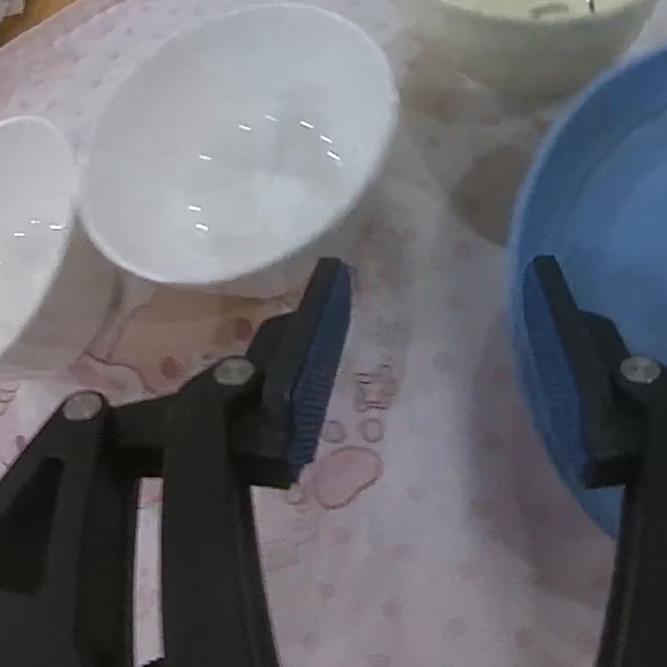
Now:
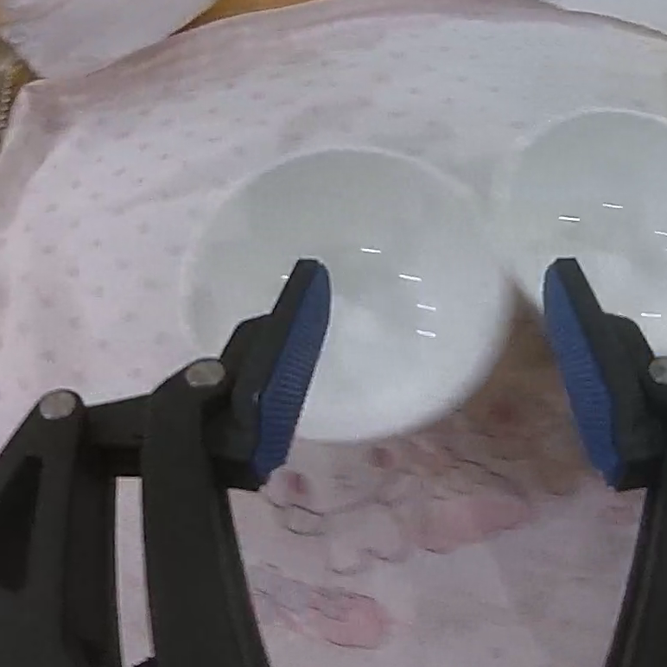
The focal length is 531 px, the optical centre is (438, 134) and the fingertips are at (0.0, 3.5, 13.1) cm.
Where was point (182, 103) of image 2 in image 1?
out of view
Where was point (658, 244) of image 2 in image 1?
[318, 143]
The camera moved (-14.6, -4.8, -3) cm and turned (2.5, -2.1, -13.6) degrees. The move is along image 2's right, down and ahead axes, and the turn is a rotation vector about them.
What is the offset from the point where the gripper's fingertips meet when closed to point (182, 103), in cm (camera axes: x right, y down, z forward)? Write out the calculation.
In image 1: out of view, so can't triangulate
Depth by eye: about 31.5 cm
Right of the camera: about -16.5 cm
Down from the camera: about -2.0 cm
From the fingertips = (right, down, depth) - fingertips = (-16.5, -2.0, 31.5) - (0.0, 3.5, 13.1) = (-16.5, -5.5, 18.4) cm
Would closing now pinch that exact spot? no
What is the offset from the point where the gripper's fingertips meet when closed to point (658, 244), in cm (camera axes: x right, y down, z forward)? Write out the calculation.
In image 1: (318, 143)
Lens distortion: noticeable, but triangulation still works here
With the camera's turn undone = (318, 143) rotated by (-2.5, 2.1, 13.6) degrees = (337, 140)
Shift in x = 337 - 658 = -321 px
Pixels from centre = 337 - 438 = -101 px
Depth = (focal length * move right - pixels from centre * move ahead) / shift = (531 * (-14.6) - (-101) * (-3)) / (-321) = (-7752.6 - 303) / (-321) = -8055.6 / (-321) = 25.1 cm
Right of the camera: about 11.3 cm
Down from the camera: about 5.6 cm
From the fingertips = (right, down, depth) - fingertips = (11.3, 5.6, 25.1) - (0.0, 3.5, 13.1) = (11.3, 2.1, 12.0) cm
Would closing now pinch that exact spot? no
